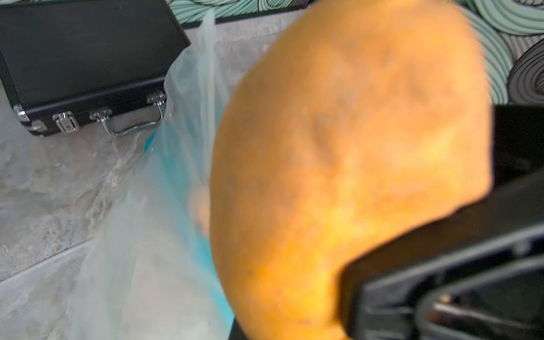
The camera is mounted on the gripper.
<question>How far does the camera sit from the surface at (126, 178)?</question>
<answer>It's about 377 mm away.</answer>
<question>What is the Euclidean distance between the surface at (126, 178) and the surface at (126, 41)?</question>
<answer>Around 231 mm, point to point.</answer>
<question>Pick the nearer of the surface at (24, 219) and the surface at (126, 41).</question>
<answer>The surface at (24, 219).</answer>
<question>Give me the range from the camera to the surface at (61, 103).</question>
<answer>The camera is 333 mm from the surface at (61, 103).</answer>
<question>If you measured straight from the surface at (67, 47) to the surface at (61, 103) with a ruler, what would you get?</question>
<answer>Close to 101 mm.</answer>
